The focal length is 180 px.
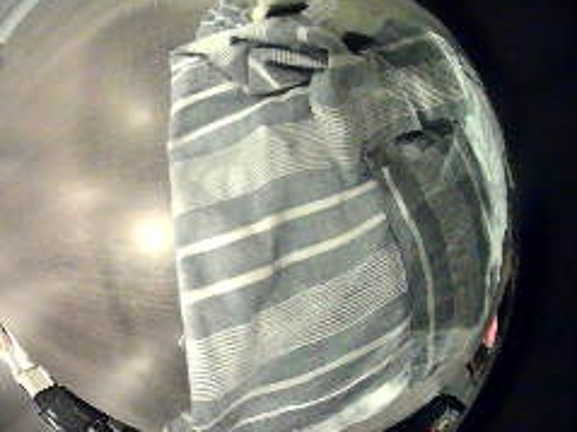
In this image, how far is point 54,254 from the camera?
0.059 meters

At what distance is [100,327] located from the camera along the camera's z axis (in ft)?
0.243

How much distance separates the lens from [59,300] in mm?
61

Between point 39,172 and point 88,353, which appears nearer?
point 39,172

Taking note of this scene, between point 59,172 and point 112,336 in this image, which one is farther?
point 112,336

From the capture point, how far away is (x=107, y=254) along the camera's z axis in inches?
2.86

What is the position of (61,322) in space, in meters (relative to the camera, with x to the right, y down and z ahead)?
(-0.216, 0.116, 0.061)

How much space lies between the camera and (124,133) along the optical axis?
0.227 feet

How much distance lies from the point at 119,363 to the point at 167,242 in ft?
0.479

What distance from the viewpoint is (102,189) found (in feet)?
0.225

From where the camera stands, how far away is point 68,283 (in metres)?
0.064

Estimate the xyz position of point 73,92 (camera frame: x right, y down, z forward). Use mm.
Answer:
(-140, -107, 53)

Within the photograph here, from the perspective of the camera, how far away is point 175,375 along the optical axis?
0.300 ft

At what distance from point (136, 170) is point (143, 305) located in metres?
0.089

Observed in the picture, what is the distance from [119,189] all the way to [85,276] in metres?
0.080

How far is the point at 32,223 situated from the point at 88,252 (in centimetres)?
9.5

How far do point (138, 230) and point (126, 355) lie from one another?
12.3 cm

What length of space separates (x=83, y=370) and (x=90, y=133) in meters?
0.285

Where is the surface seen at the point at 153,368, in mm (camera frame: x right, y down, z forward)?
(-94, 129, 87)

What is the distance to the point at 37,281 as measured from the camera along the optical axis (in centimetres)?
5.0
